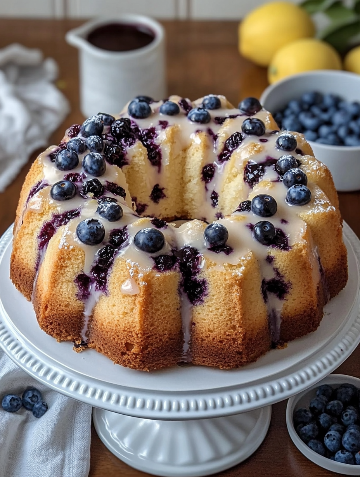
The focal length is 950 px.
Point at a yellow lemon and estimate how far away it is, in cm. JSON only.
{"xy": [303, 58], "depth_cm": 102.3}
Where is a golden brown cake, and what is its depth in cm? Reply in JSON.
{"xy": [192, 264], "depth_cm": 63.2}
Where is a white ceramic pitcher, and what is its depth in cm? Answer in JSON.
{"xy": [118, 67], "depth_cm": 95.6}
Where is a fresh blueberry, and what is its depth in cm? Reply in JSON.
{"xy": [149, 240], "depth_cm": 62.1}
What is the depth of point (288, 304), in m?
0.653
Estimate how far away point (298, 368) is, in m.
0.635
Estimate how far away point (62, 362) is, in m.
0.632
